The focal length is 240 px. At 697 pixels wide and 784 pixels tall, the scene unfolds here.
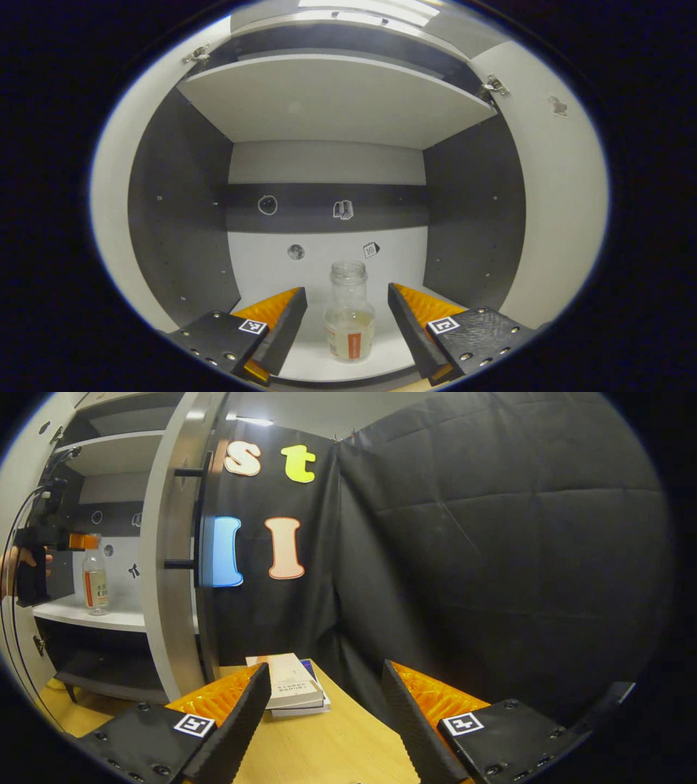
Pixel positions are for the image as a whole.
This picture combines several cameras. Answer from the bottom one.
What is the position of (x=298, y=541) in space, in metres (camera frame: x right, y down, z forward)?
(-0.246, -0.260, 1.103)

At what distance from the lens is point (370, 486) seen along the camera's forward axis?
1.03 m

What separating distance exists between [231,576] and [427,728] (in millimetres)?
892

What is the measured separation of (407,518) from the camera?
877 mm

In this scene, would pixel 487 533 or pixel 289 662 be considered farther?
pixel 289 662

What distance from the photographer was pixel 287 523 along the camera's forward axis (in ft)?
3.44

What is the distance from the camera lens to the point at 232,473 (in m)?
0.85

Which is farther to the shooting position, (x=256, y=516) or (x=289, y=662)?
(x=256, y=516)

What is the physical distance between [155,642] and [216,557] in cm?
73.5

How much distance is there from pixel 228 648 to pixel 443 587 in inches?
36.23

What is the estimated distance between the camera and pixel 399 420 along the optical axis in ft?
2.67

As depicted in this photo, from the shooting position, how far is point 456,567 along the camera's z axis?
2.418ft

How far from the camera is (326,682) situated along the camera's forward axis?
84.7cm

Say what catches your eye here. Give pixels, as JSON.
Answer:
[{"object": "wooden table", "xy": [324, 752]}]

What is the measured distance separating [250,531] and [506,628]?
1.09 metres

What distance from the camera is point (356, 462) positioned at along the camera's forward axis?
1083 mm

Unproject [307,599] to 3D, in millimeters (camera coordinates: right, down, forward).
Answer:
(-204, 68, 1155)
